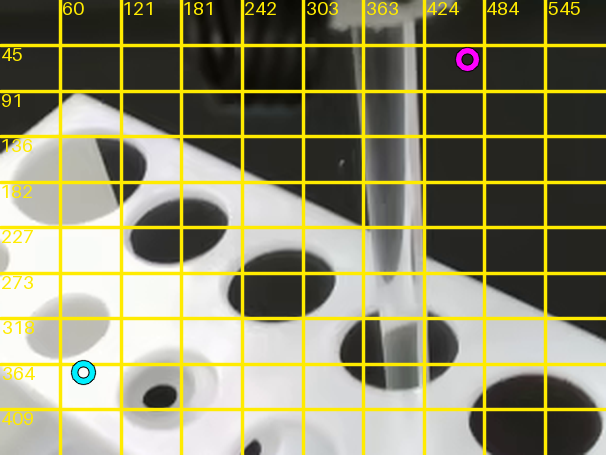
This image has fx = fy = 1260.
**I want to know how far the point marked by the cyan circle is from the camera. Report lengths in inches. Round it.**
About 10 inches

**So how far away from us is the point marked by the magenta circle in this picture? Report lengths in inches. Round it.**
About 17 inches

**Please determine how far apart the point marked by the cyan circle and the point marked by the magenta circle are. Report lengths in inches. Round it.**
About 9 inches

